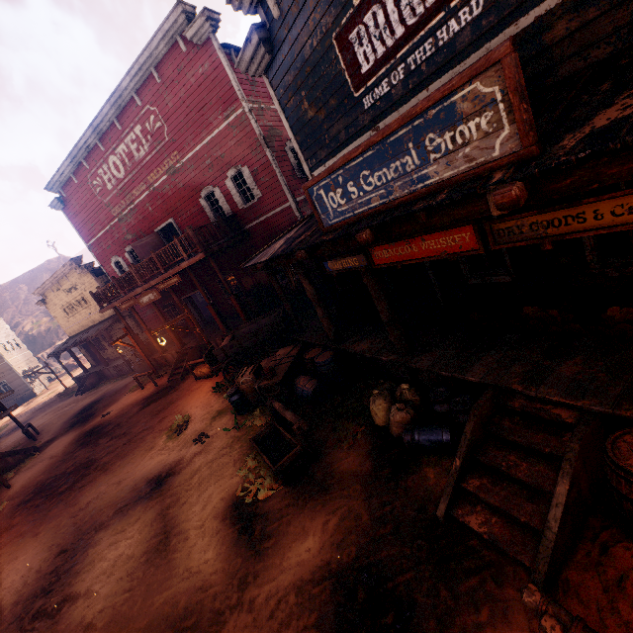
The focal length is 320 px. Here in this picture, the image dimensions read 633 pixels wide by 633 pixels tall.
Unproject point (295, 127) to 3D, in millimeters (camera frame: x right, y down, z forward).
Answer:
(-528, -4706, 7863)

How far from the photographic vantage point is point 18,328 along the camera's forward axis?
6066 centimetres

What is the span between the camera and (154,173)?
635 inches

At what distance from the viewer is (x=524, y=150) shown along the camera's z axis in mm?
2709

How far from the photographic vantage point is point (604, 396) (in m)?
3.56

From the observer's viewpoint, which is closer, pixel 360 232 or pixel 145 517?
pixel 360 232

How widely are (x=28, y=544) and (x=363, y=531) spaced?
385 inches

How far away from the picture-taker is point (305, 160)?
824 cm

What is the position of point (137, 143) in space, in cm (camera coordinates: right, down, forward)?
(-885, -855, 1569)

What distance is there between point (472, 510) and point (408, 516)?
2.98 ft

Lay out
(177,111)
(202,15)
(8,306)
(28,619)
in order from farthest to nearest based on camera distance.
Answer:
(8,306)
(177,111)
(202,15)
(28,619)

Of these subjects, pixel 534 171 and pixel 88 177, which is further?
pixel 88 177

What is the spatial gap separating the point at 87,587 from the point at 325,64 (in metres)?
11.1

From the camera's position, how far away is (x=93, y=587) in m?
6.02

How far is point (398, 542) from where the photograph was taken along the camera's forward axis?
422 cm

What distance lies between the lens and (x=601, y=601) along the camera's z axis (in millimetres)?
2930

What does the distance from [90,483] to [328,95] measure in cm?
1287

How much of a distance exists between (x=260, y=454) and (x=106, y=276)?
894 inches

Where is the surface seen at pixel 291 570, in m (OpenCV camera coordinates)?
(-0.36, 3.64, 4.54)

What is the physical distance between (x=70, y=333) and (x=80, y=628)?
2993cm

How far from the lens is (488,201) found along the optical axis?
308 cm

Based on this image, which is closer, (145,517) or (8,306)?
(145,517)

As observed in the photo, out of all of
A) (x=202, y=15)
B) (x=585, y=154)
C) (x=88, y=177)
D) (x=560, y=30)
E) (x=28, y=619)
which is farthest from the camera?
(x=88, y=177)
